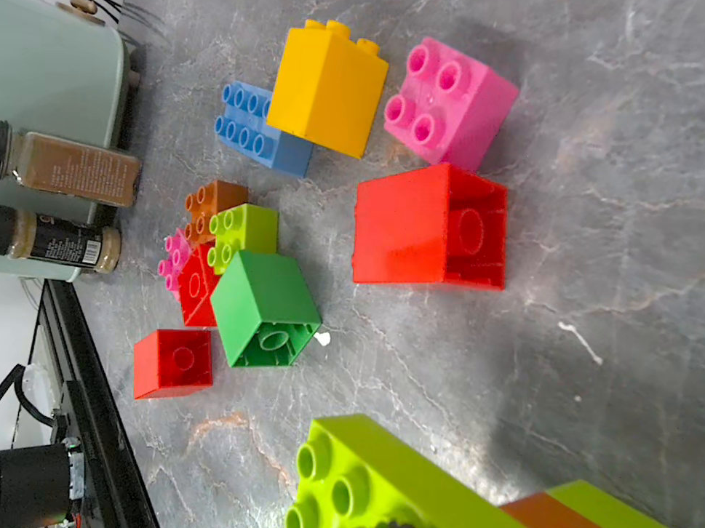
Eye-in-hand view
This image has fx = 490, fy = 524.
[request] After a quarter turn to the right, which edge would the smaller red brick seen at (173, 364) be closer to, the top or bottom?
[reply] Top.
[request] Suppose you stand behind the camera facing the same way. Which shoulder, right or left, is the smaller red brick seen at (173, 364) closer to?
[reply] Left.
